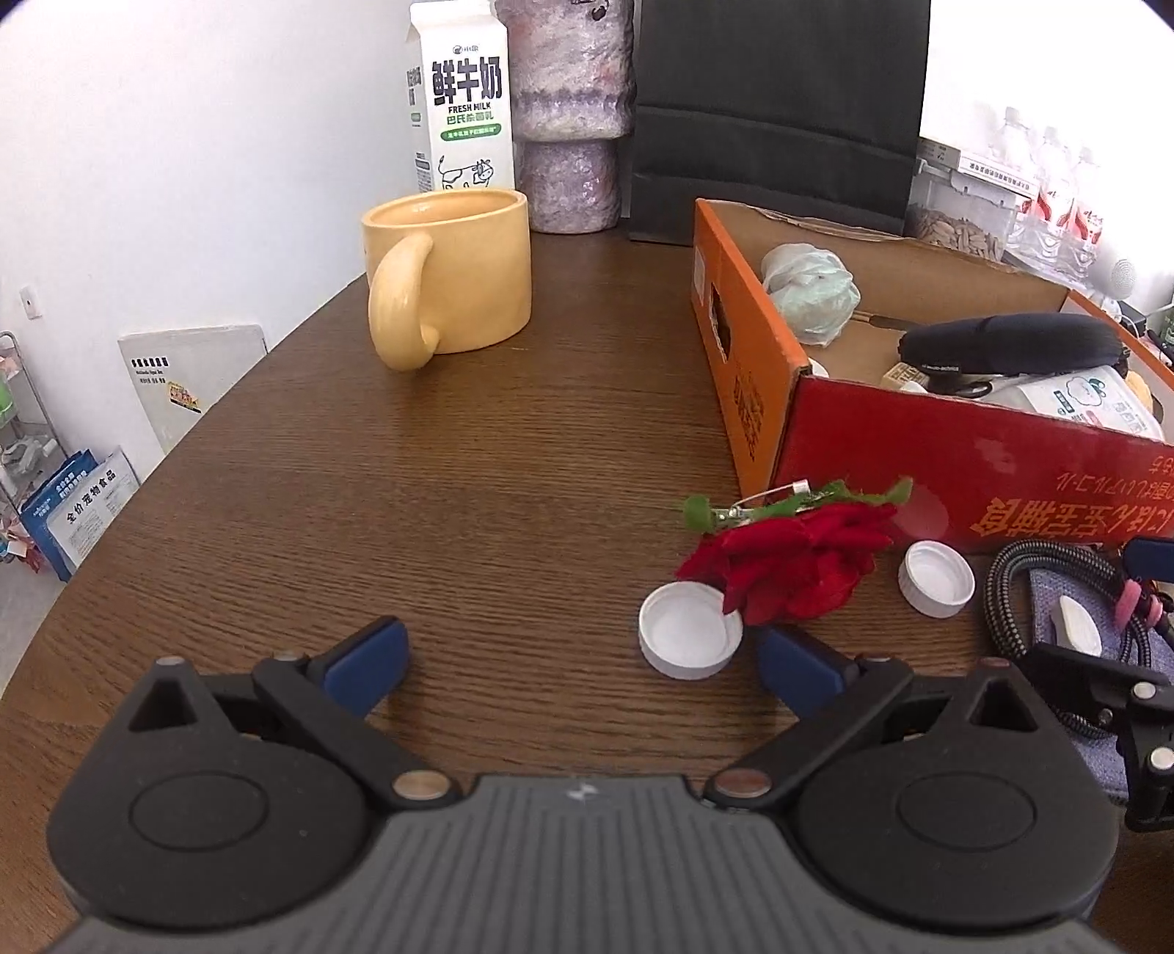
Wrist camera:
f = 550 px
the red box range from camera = 15cm.
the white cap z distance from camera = 15cm.
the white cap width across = 3cm.
